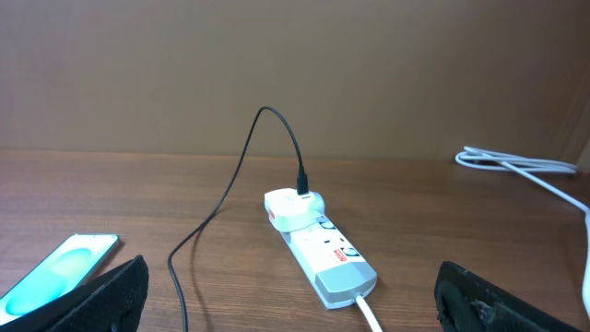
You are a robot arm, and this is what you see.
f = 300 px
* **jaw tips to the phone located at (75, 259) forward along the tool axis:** 20 centimeters
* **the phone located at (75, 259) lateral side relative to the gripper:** left
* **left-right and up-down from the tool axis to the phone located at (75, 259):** left: 26 centimeters, down: 18 centimeters
